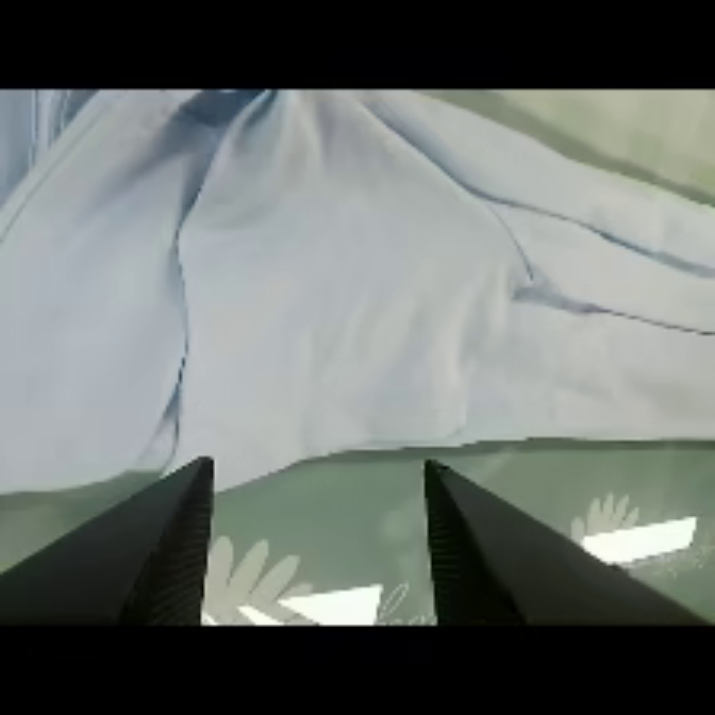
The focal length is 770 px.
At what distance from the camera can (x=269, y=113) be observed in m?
0.292

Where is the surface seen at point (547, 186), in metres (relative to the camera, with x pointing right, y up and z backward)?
(0.114, 0.098, -0.408)

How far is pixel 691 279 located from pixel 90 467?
16.81 inches

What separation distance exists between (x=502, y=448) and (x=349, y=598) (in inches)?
4.88

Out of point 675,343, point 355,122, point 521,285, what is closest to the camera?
point 355,122

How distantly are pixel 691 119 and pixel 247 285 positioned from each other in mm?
333

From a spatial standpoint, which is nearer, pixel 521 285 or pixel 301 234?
pixel 301 234

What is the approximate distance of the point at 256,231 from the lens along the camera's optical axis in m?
0.300

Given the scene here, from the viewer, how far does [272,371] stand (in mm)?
320

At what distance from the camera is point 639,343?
0.505 meters

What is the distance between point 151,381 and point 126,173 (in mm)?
75

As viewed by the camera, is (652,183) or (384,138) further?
(652,183)

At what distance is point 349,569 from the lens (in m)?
0.376

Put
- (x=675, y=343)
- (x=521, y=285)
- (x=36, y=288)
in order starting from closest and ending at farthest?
(x=36, y=288) < (x=521, y=285) < (x=675, y=343)

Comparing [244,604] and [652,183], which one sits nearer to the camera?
[244,604]

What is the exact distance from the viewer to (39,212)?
0.247 m

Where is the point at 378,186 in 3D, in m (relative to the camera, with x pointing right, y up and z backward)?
(0.020, 0.080, -0.334)

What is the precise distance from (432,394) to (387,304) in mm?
59

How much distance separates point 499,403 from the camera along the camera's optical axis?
0.423 m

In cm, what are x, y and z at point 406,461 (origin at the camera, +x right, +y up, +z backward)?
(3.7, -4.6, -38.5)

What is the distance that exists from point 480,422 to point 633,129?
0.194 m

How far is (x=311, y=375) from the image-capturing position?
1.094ft

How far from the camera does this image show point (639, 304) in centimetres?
49.4
